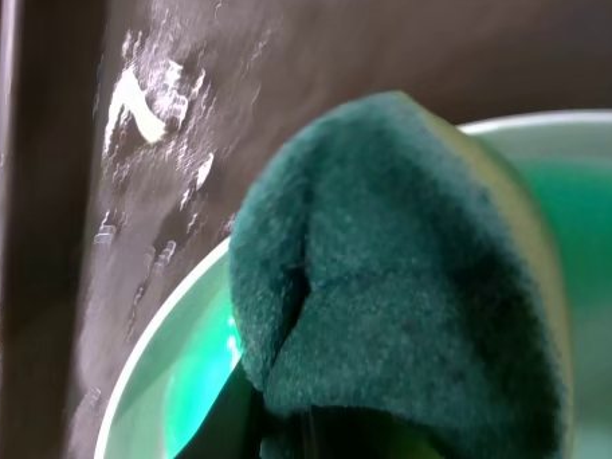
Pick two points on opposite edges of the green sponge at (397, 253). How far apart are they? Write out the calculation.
Actual span ≈ 6.1 cm
Edges: (392, 93), (404, 420)
Span in the image = √((404 − 392)² + (420 − 93)²) = 327 px
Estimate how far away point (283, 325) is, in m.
0.071
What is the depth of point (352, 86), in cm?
9.1
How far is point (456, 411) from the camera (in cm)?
6.9
